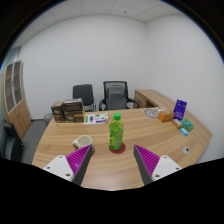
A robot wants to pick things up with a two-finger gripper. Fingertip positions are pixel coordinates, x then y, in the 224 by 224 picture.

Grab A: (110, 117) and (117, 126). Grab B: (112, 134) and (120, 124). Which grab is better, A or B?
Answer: A

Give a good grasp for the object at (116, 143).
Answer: [[110, 119], [122, 122]]

